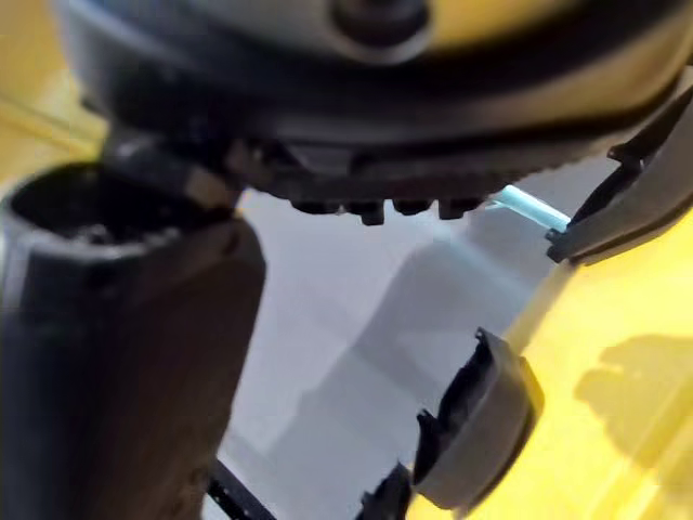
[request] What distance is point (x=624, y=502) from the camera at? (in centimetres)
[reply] 13.3 centimetres
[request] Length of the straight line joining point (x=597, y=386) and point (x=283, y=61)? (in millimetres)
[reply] 231 millimetres
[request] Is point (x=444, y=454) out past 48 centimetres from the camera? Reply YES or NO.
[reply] NO
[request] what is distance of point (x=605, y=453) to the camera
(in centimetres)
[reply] 15.7 centimetres
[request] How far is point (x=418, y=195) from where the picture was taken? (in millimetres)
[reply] 72 millimetres
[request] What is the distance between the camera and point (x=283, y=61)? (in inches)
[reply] 1.8 inches
